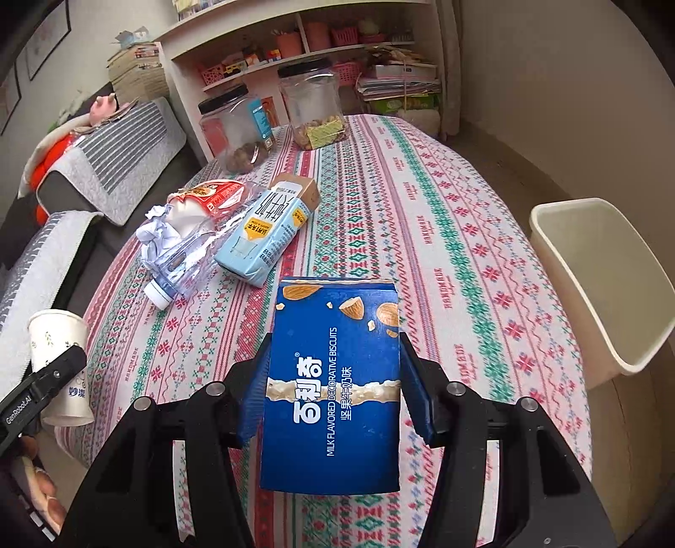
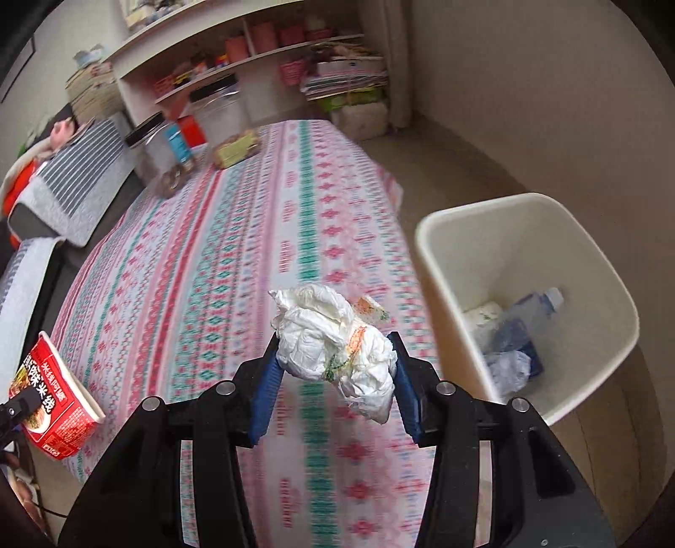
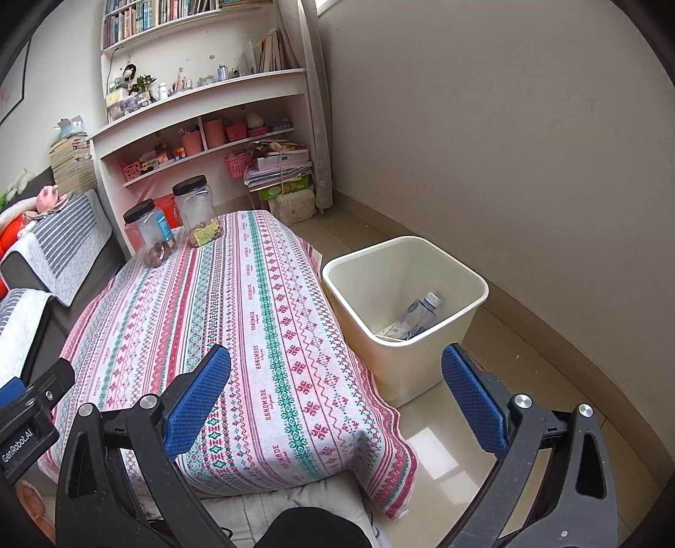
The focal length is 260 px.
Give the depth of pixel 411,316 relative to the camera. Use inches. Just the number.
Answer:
20.3
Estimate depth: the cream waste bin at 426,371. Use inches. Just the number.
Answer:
16.5
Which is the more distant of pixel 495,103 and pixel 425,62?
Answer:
pixel 425,62
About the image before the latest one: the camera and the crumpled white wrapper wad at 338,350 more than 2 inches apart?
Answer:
Yes
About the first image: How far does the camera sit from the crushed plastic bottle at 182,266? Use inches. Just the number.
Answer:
9.4
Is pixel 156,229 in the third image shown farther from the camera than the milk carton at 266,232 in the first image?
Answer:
Yes
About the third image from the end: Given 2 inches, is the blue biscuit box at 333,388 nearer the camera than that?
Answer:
No
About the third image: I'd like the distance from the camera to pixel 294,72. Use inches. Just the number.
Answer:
33.2
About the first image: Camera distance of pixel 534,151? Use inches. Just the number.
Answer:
22.5
